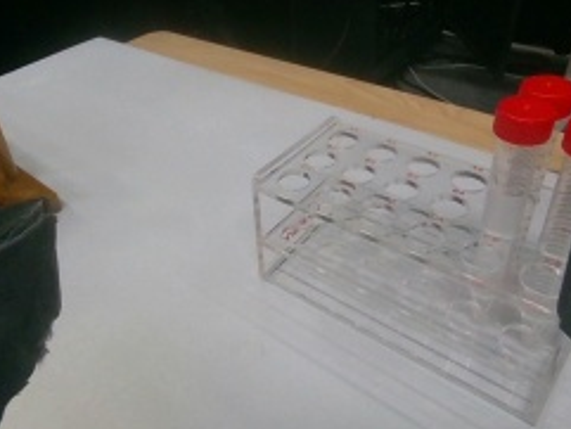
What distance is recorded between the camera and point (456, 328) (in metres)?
0.270

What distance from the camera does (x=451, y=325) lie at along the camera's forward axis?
0.889 ft

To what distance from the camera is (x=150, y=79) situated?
21.03 inches

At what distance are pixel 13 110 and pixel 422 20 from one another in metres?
1.753

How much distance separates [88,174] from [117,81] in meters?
0.174

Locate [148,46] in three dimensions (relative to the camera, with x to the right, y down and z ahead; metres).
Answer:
(-0.184, -0.225, 0.667)

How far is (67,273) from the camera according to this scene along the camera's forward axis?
1.034 feet

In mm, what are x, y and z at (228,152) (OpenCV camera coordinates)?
(-47, -50, 417)

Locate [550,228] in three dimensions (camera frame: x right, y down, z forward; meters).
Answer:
(0.112, 0.006, 0.225)

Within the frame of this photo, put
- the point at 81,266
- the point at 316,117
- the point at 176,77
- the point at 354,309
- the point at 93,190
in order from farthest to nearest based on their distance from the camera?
1. the point at 176,77
2. the point at 316,117
3. the point at 93,190
4. the point at 81,266
5. the point at 354,309

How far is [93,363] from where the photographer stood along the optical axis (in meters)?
0.265

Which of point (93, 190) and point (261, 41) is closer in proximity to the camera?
point (93, 190)

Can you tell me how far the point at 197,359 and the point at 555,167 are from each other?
0.322 m

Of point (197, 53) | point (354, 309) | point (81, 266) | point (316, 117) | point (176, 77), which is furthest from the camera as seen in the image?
point (197, 53)

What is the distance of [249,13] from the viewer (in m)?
1.594

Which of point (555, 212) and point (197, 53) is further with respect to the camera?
point (197, 53)

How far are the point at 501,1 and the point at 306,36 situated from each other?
589 mm

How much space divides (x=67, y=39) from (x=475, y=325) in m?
1.320

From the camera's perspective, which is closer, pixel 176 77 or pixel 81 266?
pixel 81 266

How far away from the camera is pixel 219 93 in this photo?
0.501 metres

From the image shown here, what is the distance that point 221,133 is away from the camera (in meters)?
0.442

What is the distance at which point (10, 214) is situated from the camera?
77 millimetres

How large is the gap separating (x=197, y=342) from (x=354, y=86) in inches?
14.20
